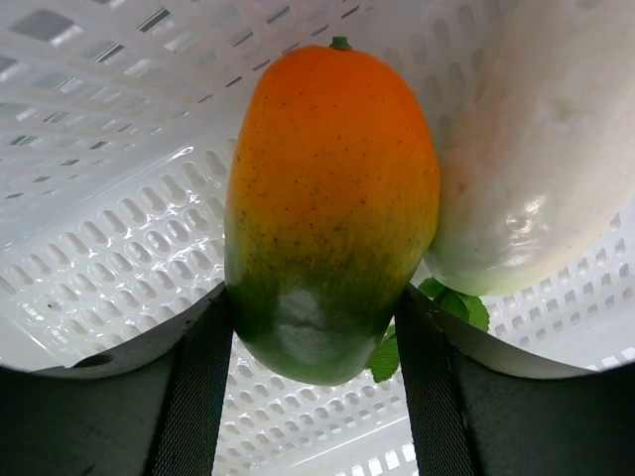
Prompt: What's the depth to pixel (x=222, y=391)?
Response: 9.8 cm

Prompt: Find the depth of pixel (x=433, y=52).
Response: 13.5 cm

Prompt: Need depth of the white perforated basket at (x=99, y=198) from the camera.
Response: 14.7 cm

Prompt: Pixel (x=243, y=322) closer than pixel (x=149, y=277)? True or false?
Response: true

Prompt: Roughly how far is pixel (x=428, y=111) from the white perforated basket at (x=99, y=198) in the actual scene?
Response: 12.9 cm

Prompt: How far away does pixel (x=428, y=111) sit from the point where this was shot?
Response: 14.3 cm

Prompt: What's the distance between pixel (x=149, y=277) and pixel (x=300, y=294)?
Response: 9.1 cm

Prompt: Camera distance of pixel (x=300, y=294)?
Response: 10.1 cm

